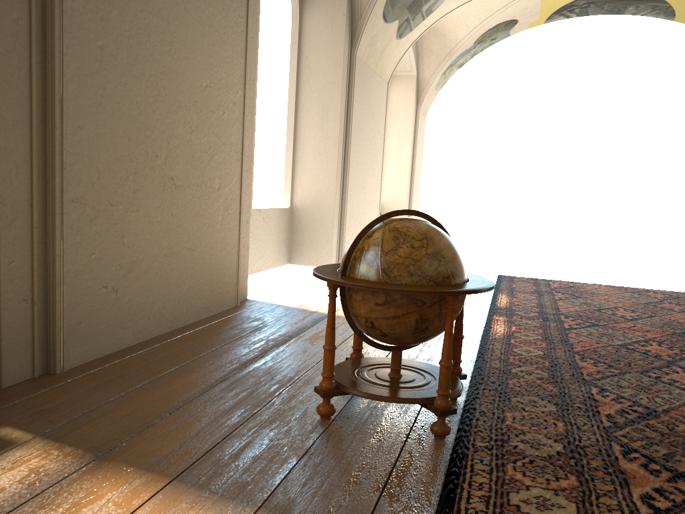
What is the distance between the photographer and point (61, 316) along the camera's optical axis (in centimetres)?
461

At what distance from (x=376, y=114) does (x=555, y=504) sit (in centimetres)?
1168

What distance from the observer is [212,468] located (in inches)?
128

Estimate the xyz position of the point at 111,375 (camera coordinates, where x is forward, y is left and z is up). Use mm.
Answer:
(4660, 1816, -834)

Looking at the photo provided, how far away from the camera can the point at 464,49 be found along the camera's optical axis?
18387 mm

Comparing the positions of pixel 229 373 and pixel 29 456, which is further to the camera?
pixel 229 373

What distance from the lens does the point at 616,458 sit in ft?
11.9

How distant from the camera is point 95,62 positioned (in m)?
4.71

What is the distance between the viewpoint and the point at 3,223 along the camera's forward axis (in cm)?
411

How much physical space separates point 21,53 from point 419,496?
3.90m

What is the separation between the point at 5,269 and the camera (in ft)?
13.7

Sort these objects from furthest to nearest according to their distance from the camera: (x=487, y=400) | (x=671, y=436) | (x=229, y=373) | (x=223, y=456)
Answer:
1. (x=229, y=373)
2. (x=487, y=400)
3. (x=671, y=436)
4. (x=223, y=456)

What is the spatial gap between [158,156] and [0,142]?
1720mm

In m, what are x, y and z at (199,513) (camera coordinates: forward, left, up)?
(2.80, 0.68, -1.16)

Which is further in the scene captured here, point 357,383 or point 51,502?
point 357,383

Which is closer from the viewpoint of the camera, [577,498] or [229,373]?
[577,498]

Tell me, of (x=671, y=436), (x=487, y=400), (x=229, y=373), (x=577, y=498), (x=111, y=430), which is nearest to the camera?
(x=577, y=498)

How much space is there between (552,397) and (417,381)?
1237mm

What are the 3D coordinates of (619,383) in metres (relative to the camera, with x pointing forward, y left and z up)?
(5.17, -2.42, -1.00)

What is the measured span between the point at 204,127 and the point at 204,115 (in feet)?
0.41

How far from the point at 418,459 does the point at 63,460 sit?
1.99 metres

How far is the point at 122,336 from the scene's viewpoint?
17.6ft

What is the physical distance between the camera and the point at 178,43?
578cm
